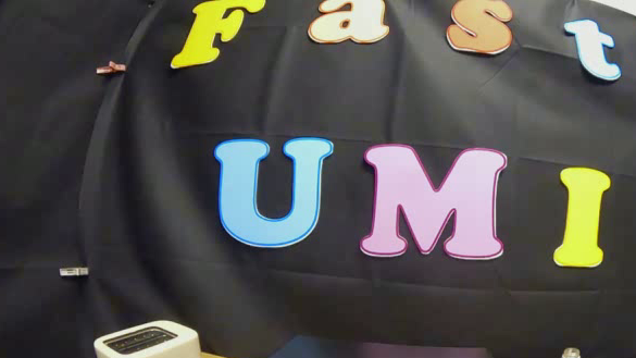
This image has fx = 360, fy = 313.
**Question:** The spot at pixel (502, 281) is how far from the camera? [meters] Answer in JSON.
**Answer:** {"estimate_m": 0.767}

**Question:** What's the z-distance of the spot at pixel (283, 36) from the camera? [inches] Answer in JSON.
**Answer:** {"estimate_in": 39.6}

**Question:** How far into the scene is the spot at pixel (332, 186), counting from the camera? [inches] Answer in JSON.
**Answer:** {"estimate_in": 35.3}

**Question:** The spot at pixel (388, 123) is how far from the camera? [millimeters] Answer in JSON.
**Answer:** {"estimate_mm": 900}

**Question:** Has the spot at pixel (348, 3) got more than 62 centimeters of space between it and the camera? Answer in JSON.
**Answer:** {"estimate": true}

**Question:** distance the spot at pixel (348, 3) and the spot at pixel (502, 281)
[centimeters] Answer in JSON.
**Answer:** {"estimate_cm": 103.8}

